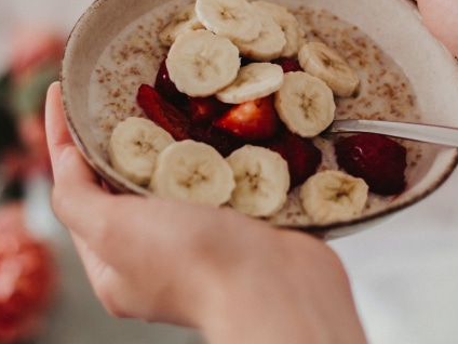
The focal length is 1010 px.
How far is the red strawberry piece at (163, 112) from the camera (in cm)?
40.2
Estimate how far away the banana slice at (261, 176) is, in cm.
38.5
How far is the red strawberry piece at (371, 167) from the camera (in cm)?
39.7
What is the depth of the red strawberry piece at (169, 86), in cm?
40.9
